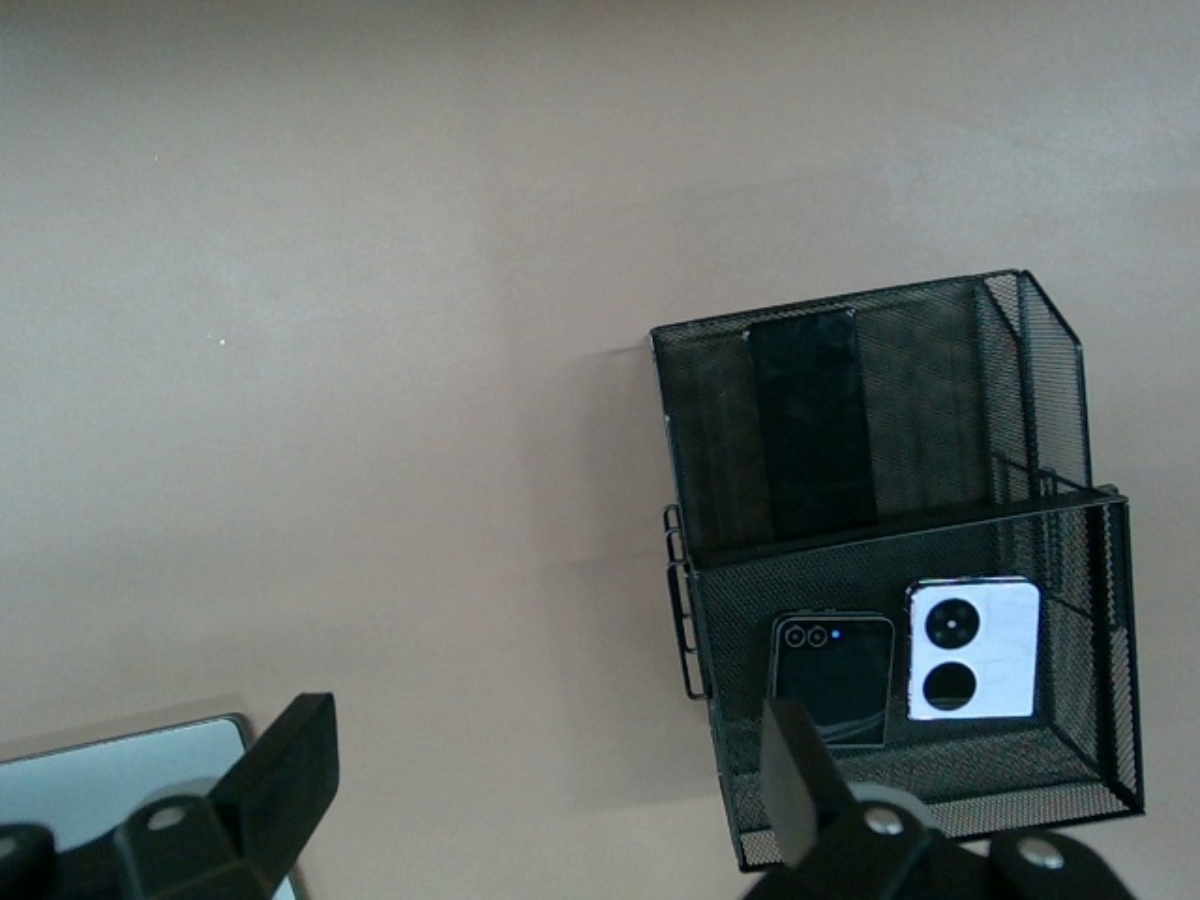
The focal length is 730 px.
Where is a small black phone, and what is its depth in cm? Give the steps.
Position in the image: (833, 679)
Edge pixels: (770, 674), (890, 683)
Size in the image = sqrt((890 - 770)^2 + (683 - 674)^2) = 120 px
True size: about 7.3 cm
Distance = focal length * true size / size in the image = 730 * 7.3 / 120 = 44.4 cm
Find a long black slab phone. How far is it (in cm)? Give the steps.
Position in the image: (809, 422)
Edge pixels: (760, 430), (864, 418)
Size in the image = sqrt((864 - 760)^2 + (430 - 418)^2) = 105 px
True size: about 7.9 cm
Distance = focal length * true size / size in the image = 730 * 7.9 / 105 = 54.9 cm
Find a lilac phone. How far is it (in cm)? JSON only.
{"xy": [974, 647], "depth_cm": 42.8}
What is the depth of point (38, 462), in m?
0.556
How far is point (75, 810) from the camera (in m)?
0.592
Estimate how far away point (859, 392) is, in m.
0.540
